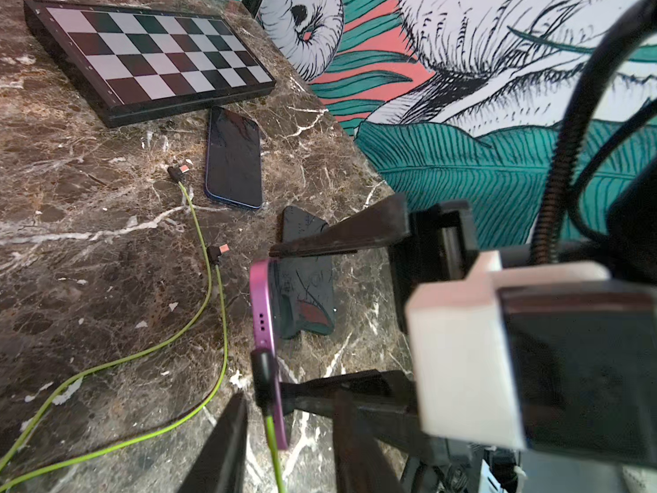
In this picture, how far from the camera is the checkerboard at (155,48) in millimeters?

334 mm.

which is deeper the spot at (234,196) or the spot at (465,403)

The spot at (234,196).

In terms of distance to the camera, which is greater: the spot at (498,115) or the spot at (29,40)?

The spot at (498,115).

